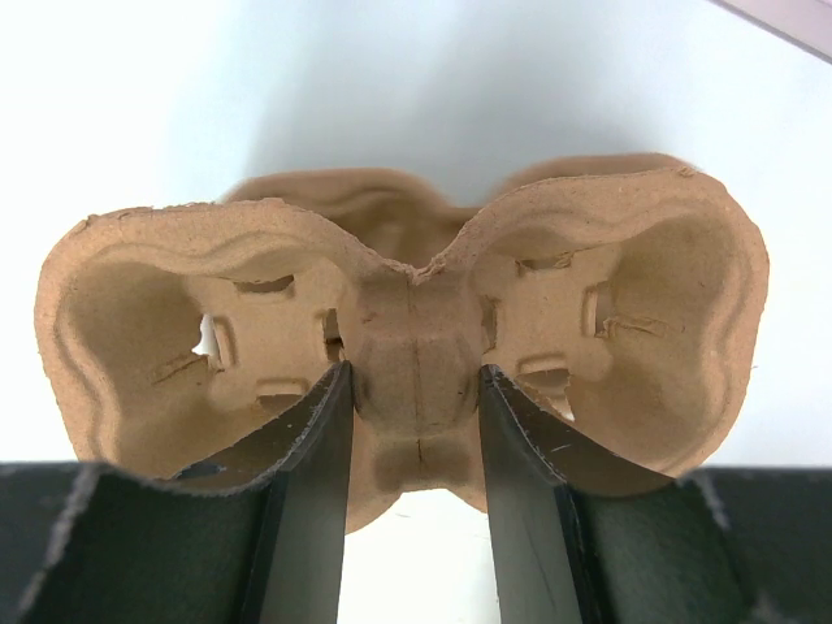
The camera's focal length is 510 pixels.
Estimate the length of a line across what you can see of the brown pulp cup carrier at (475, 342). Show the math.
Physical span: about 19.9 cm
Opposite edges: (44, 365), (756, 328)
Span in pixels = sqrt((756 - 44)^2 + (365 - 328)^2) = 713 px
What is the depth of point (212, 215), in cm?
12.8
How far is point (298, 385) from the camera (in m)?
0.189
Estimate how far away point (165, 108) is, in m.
0.240
